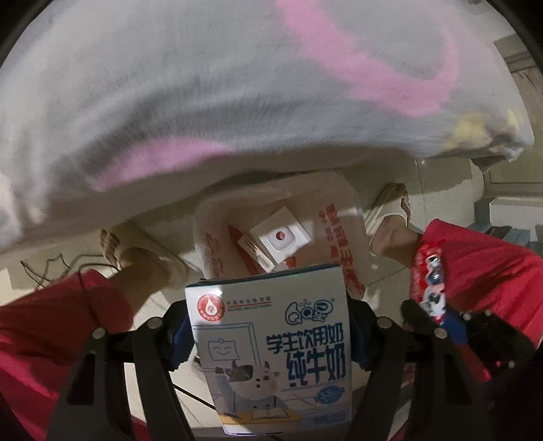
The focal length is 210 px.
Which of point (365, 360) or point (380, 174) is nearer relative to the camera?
point (365, 360)

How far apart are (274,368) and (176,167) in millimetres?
84

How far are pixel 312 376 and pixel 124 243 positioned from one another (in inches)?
17.59

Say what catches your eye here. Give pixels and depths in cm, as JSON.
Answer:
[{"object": "milk carton", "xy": [272, 349], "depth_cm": 7.2}, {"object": "printed plastic bag", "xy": [343, 217], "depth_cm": 31.2}, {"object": "white packet", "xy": [282, 237], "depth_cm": 45.1}]

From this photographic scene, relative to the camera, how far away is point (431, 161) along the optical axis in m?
0.581

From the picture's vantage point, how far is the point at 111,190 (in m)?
0.061

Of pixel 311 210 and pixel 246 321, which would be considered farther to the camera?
pixel 311 210

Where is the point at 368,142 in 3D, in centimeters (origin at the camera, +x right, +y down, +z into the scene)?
(3.6, -3.1, 6.5)

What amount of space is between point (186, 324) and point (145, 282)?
33.6 centimetres

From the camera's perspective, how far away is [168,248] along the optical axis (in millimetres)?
460

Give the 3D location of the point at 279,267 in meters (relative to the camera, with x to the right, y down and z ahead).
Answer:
(0.020, 0.087, 0.455)

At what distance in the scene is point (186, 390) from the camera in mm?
500

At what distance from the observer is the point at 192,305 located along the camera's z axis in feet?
0.244

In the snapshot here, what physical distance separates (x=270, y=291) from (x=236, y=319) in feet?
0.057

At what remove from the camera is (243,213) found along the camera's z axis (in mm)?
447

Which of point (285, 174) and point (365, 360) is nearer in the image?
point (365, 360)

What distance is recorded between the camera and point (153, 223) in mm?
447

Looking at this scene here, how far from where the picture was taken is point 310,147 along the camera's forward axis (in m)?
0.066
